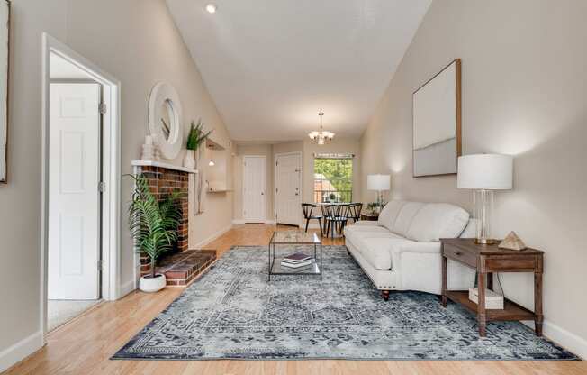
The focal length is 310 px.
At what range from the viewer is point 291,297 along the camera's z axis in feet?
9.49

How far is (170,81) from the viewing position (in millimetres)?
4117

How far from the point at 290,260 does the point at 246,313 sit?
128 cm

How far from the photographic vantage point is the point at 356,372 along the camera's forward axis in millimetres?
1713

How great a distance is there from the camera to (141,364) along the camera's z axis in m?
1.80

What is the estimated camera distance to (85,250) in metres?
2.83

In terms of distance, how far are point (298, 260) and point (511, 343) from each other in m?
2.18

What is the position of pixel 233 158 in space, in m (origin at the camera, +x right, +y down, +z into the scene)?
(-1.71, -0.84, 8.75)

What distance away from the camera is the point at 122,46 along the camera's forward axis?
9.95 feet

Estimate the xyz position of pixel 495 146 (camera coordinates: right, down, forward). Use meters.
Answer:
(1.83, -0.37, 2.76)

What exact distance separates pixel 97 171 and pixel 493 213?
363 cm

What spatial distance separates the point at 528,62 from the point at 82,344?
3.79 metres

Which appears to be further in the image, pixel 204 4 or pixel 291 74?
pixel 291 74

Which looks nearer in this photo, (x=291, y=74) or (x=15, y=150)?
(x=15, y=150)

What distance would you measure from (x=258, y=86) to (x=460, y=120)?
142 inches

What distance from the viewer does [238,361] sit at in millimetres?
1819

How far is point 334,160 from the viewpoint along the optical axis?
8203 mm

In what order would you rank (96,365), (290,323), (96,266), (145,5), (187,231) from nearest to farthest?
(96,365) < (290,323) < (96,266) < (145,5) < (187,231)

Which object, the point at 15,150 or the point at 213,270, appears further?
the point at 213,270

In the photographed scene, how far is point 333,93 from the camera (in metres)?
5.91

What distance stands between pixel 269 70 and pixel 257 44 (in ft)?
2.02

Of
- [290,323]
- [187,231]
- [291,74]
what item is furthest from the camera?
[291,74]

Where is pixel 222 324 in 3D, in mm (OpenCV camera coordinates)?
(-530, 1029, 2293)
